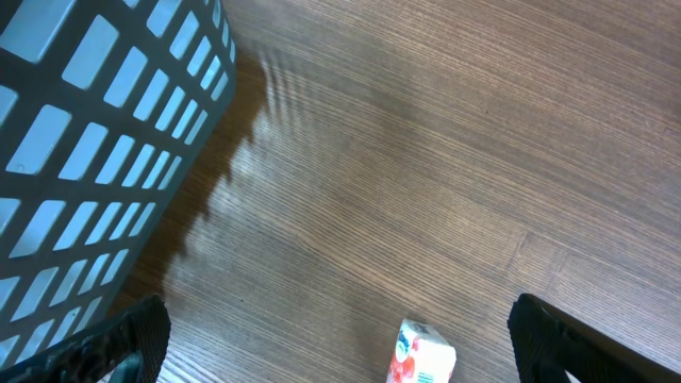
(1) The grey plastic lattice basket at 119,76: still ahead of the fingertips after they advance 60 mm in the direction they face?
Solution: Yep
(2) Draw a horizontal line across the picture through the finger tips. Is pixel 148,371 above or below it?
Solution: Below
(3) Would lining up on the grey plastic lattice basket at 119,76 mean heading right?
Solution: Nope
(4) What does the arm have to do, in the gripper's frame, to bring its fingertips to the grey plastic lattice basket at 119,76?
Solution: Left by 92 mm, up by 53 mm, forward by 79 mm
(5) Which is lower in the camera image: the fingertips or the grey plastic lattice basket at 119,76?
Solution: The fingertips
